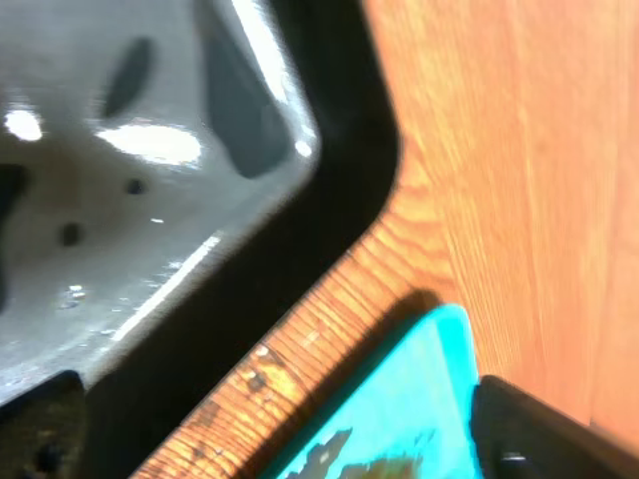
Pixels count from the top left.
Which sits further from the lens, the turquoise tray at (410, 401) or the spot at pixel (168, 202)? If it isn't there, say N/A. The turquoise tray at (410, 401)
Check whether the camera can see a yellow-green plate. Nope
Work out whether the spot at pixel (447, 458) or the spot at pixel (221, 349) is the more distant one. The spot at pixel (447, 458)
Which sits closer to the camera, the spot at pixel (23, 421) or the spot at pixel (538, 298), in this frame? The spot at pixel (23, 421)
